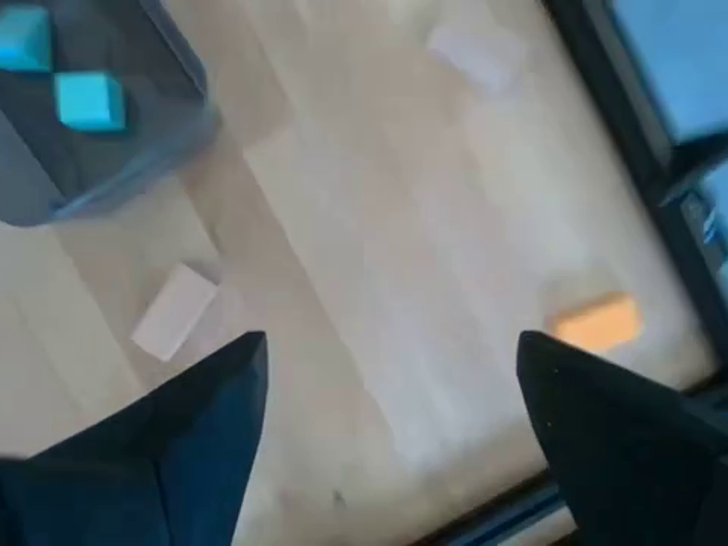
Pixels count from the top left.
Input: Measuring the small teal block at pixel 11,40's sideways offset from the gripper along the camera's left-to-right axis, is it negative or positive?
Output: negative
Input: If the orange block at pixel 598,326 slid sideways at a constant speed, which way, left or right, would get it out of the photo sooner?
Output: right
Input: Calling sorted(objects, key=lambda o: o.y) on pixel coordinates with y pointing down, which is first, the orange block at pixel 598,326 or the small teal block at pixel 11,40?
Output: the small teal block
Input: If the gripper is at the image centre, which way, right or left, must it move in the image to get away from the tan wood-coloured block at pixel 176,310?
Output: right
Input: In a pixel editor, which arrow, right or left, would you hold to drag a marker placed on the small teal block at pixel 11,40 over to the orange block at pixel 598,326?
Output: right
